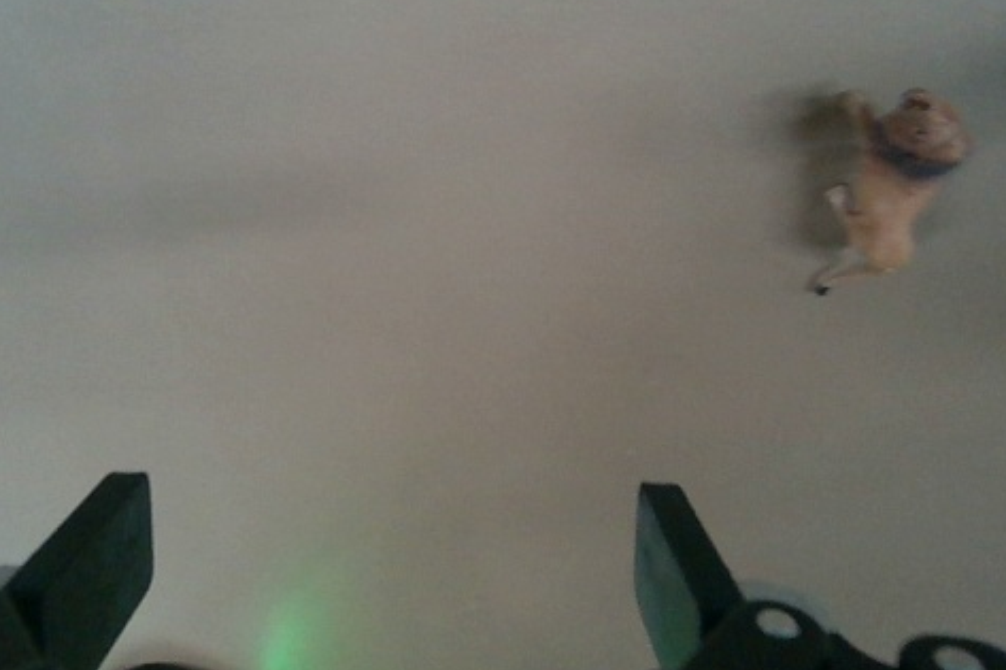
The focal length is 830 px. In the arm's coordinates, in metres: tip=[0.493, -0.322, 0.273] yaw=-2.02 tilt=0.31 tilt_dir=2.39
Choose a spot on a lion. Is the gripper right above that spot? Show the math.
Lion: pixel (898, 177)
Spot straight below the gripper: (477, 131)
Offset right in the image: about 0.185 m
Offset up in the image: about -0.002 m
Image right, in the arm's axes = (cos(yaw), sin(yaw)) = (cos(-2.02), sin(-2.02)) = (-0.434, -0.901)
Image up, in the arm's axes = (-sin(yaw), cos(yaw)) = (0.901, -0.434)
Move = offset right * image right + offset up * image up = 0.185 * (-0.434, -0.901) + (-0.002) * (0.901, -0.434) = (-0.082, -0.166) m
Goal = tip + move = (0.493, -0.322) + (-0.082, -0.166) = (0.411, -0.488) m
Length of the move = sqrt((-0.082)^2 + (-0.166)^2) = 0.185 m
Lined up (within 0.02 m)? 0.185 >= 0.02, so no
